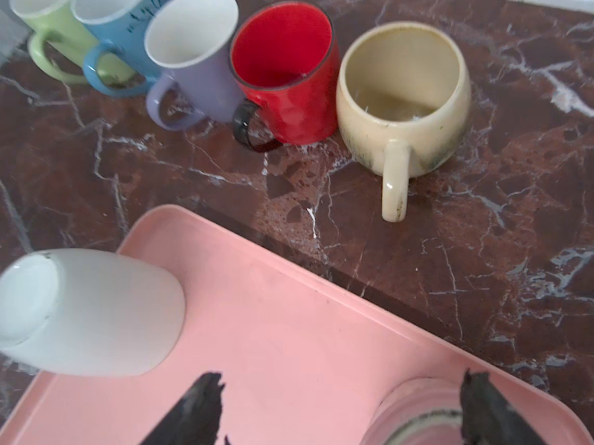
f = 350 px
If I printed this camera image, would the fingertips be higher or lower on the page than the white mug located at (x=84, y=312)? The fingertips are lower in the camera image.
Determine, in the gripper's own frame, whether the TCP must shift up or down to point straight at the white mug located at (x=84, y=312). Go down.
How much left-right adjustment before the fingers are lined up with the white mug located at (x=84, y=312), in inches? I'd say 6.2 in left.
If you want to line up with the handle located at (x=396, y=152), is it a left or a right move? Easy: right.
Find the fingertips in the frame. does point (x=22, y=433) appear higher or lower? Point (x=22, y=433) is lower in the frame.
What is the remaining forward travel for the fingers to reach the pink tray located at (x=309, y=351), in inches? 4.8 in ahead.
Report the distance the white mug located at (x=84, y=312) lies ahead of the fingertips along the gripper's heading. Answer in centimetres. 9.9 cm ahead.
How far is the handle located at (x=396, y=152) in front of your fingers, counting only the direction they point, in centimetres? 15.6 cm.
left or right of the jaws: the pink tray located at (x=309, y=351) That's left.
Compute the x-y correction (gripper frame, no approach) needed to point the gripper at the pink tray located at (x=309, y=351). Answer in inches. Move 0.9 in left and 5.2 in down.
